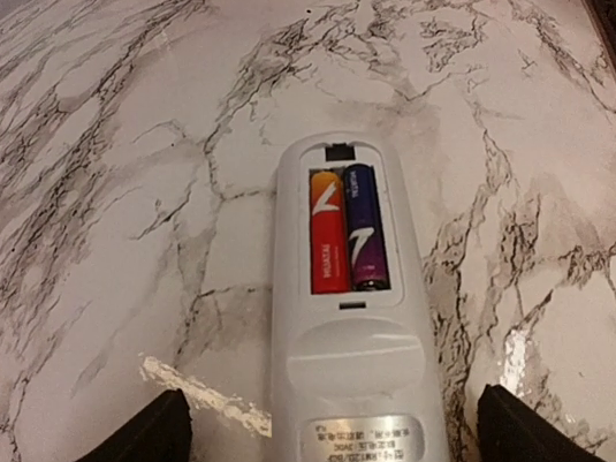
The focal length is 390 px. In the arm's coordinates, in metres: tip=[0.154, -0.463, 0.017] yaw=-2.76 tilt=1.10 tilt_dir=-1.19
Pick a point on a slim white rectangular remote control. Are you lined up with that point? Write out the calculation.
Slim white rectangular remote control: at (357, 407)
Going straight down, the gripper lands at: (333, 413)
Gap right in the image ≈ 0.005 m
Gap up in the image ≈ -0.001 m
Image right, in the arm's axes = (cos(yaw), sin(yaw)) = (cos(-2.76), sin(-2.76)) = (-0.928, -0.372)
Image up, in the arm's axes = (-sin(yaw), cos(yaw)) = (0.372, -0.928)
Move = gap right × image right + gap up × image up = 0.005 × (-0.928, -0.372) + (-0.001) × (0.372, -0.928) = (-0.005, -0.001) m
Target = tip + move = (0.154, -0.463) + (-0.005, -0.001) = (0.149, -0.464) m
Distance to move = √((-0.005)² + (-0.001)²) = 0.005 m
Lined up (within 0.02 m)? 0.005 < 0.02, so yes
